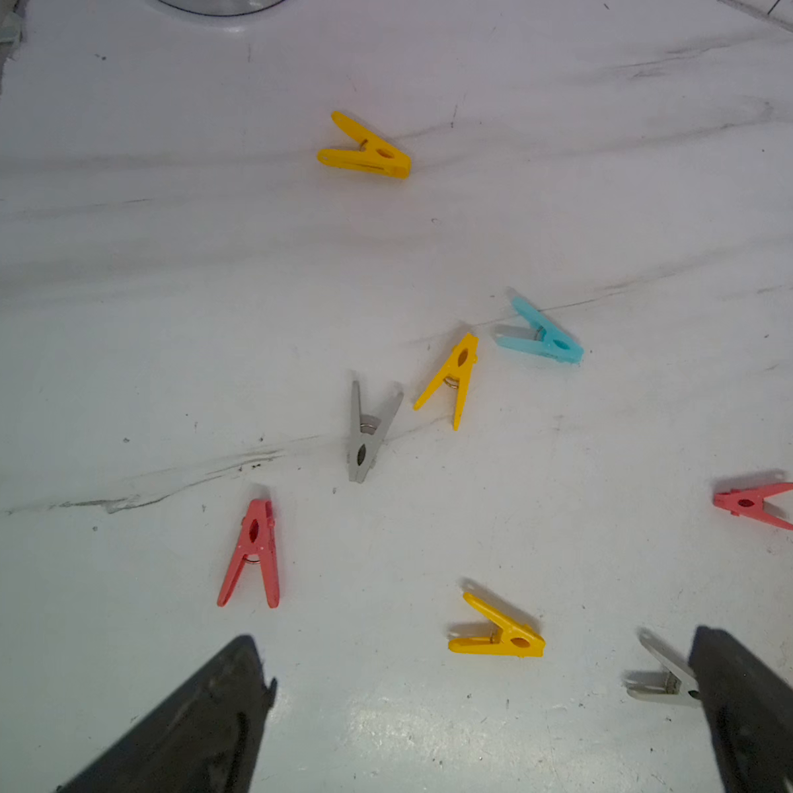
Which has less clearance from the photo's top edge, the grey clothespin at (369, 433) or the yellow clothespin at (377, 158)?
the yellow clothespin
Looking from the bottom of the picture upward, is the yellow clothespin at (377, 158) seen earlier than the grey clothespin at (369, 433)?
no
